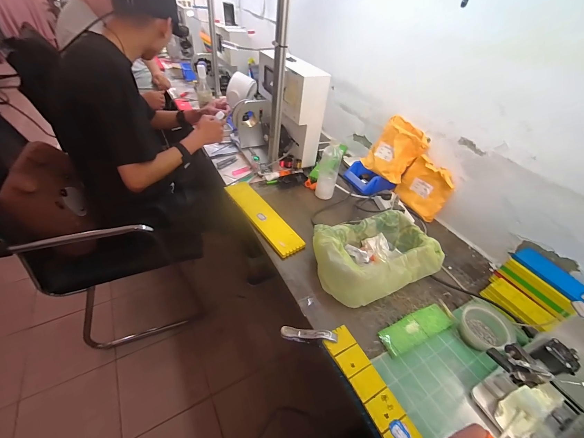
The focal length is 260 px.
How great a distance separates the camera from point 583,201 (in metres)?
0.539

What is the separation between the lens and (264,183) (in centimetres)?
94.1

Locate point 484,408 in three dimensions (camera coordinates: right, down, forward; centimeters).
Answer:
(33.8, 33.2, 45.7)

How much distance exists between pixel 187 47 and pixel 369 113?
1.845 m

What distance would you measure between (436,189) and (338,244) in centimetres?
41.8

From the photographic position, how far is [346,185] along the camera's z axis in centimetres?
97.4

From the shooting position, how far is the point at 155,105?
1.341 metres

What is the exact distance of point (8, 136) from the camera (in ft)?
2.996

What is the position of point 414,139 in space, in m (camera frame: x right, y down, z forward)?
(0.394, -0.258, 0.844)

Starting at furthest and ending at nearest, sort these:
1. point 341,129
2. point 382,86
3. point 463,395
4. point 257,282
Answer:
point 257,282, point 341,129, point 382,86, point 463,395

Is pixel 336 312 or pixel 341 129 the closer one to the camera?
pixel 336 312

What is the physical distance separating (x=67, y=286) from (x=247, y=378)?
2.472 feet

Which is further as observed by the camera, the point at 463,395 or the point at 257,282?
the point at 257,282

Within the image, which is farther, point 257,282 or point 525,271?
point 257,282

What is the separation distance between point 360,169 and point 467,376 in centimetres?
69.4

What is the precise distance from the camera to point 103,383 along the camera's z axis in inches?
40.66

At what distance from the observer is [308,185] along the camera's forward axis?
3.090ft

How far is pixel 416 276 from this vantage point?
0.644 m

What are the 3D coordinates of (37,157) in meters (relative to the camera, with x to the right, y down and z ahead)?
(-0.800, -0.194, 0.829)

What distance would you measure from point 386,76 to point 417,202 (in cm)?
50.8

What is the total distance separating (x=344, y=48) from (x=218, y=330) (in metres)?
1.347

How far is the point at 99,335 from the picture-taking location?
3.662ft

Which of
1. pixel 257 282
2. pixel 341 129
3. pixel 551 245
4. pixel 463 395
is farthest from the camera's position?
pixel 257 282
